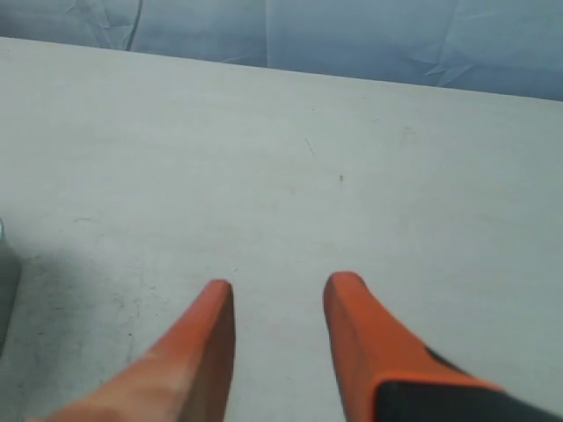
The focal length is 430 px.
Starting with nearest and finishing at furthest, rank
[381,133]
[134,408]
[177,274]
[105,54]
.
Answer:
[134,408] → [177,274] → [381,133] → [105,54]

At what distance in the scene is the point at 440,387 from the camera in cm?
6.7

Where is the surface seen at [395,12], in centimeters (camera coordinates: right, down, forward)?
(15.7, -24.6, 59.8)

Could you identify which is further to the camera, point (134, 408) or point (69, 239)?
point (69, 239)

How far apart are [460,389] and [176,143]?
1.592 ft

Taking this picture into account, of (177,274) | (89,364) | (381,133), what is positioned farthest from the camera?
(381,133)

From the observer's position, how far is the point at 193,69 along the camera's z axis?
0.61m

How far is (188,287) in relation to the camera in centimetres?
40.5

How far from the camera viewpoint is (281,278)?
0.42 metres

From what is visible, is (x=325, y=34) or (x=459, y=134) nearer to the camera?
(x=459, y=134)

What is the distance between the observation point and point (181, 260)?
42.2 centimetres

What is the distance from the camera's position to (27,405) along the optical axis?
0.34 m

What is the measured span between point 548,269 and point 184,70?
1.643 ft

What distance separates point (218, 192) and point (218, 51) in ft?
0.97

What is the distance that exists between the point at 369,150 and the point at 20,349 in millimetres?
405

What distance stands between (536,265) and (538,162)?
15.3 centimetres

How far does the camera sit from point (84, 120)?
21.11 inches

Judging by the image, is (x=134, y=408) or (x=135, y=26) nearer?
(x=134, y=408)

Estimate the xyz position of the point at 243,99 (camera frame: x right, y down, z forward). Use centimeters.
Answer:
(-5.0, -12.2, 57.4)

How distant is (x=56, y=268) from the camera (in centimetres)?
41.2

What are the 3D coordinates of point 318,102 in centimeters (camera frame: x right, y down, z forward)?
(5.1, -11.9, 57.7)

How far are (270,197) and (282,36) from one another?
0.29m

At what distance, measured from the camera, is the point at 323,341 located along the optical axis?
0.38 m
